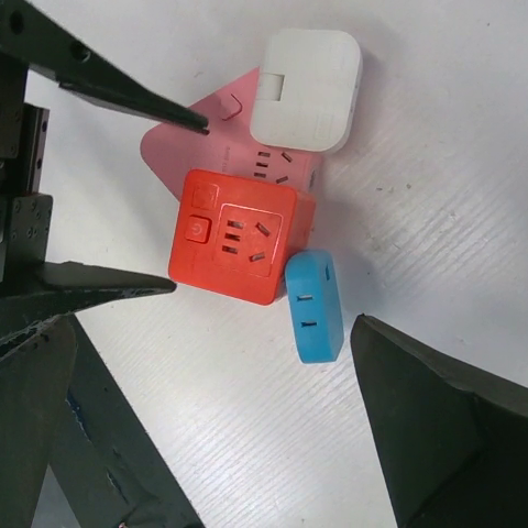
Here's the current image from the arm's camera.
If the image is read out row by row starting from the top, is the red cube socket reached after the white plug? yes
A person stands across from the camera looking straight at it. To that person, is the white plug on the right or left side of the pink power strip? left
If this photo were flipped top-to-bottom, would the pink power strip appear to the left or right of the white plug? left
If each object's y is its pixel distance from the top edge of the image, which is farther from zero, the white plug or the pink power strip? the pink power strip
